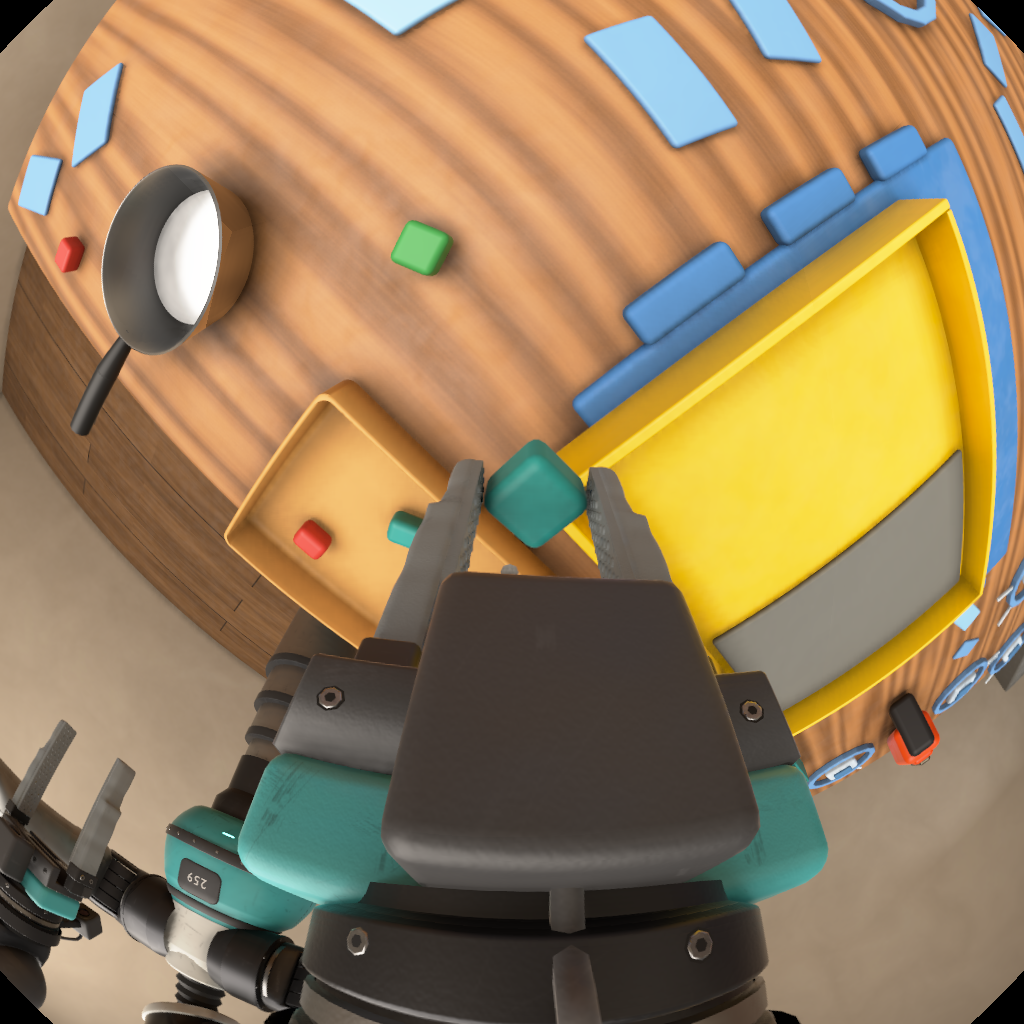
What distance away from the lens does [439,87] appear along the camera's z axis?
164 mm

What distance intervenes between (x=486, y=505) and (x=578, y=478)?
3.7cm

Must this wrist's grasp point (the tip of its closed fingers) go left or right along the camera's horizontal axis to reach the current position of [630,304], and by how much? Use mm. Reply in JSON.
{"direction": "right", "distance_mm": 65}

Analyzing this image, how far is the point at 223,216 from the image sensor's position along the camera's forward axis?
165mm

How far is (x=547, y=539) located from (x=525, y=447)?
0.035 m

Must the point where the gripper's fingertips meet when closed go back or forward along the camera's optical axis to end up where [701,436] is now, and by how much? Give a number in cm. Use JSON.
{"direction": "forward", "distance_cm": 9.5}

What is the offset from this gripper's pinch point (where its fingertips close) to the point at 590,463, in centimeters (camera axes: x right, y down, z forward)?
(3.5, -1.5, 6.4)

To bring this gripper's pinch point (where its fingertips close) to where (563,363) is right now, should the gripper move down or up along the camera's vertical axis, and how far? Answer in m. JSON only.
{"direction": "up", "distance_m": 0.087}

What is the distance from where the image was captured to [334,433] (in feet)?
0.946

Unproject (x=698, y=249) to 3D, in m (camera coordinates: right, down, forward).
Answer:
(0.123, -0.174, 0.217)

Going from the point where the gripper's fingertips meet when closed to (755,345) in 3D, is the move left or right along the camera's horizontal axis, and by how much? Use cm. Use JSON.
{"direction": "right", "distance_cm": 12.3}

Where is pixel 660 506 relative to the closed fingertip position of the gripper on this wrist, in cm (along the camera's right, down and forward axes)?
(10.0, 0.8, 12.5)

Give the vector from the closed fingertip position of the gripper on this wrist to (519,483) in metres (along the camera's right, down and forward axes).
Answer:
(-0.007, 0.003, -0.025)

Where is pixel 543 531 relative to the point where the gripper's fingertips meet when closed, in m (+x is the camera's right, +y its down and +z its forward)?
(0.002, 0.020, -0.016)

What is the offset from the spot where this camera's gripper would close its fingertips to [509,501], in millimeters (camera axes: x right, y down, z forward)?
(-10, 9, -22)

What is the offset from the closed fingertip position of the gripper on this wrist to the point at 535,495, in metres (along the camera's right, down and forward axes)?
(-0.001, 0.007, -0.024)

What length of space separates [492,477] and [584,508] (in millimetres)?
37

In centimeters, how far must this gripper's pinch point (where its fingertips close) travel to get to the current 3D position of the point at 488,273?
15.7

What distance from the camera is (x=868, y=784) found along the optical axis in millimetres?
1300

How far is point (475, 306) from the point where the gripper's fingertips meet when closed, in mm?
148
